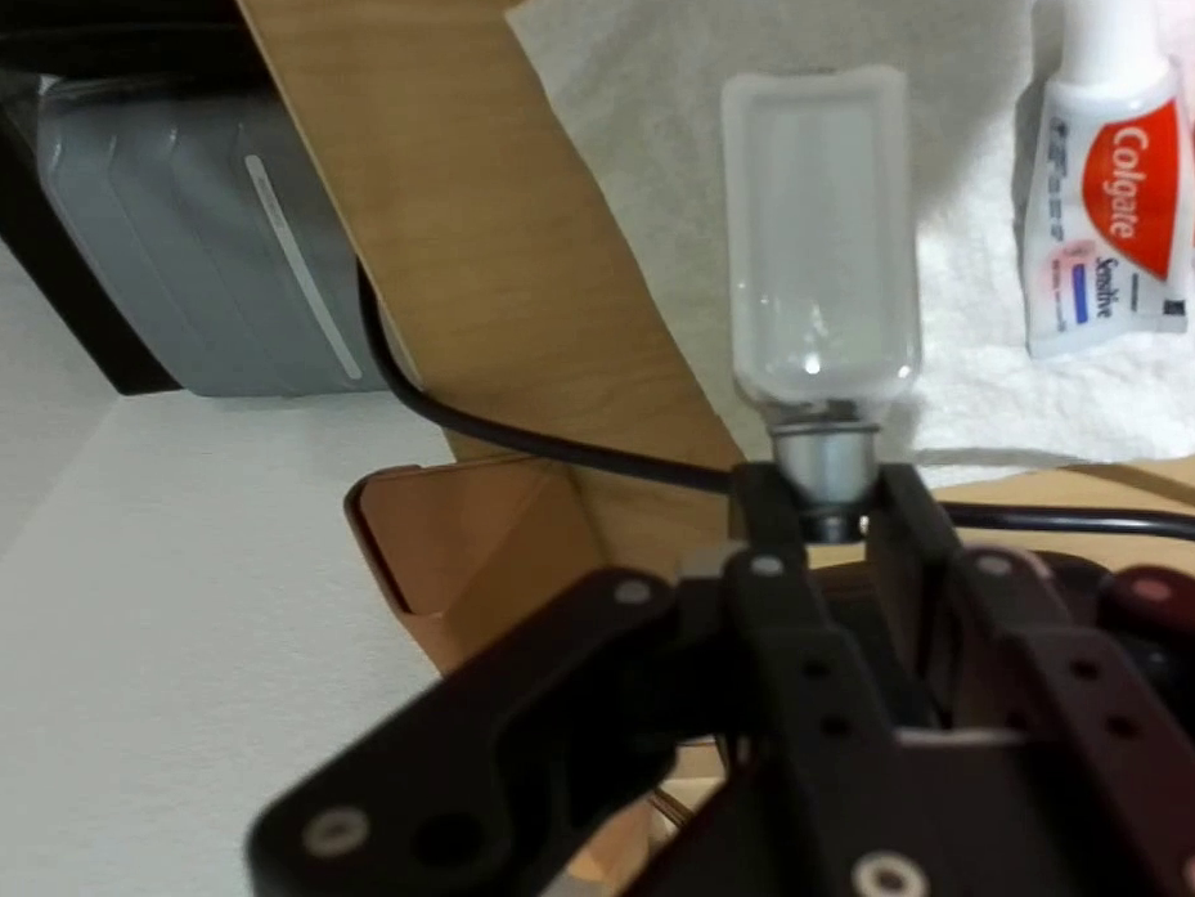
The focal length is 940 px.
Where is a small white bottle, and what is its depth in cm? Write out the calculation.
Pixel: (822, 242)
Opposite edges: (814, 73), (835, 534)
Size in the image = √((835 - 814)² + (534 - 73)²) = 461 px
Actual size ≈ 7.6 cm
Distance = focal length · actual size / size in the image = 940 · 7.6 / 461 = 15.5 cm
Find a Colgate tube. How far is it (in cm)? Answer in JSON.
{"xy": [1112, 209], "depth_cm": 21.3}
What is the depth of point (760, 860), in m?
0.082
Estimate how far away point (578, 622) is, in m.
0.113
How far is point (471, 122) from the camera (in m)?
0.222
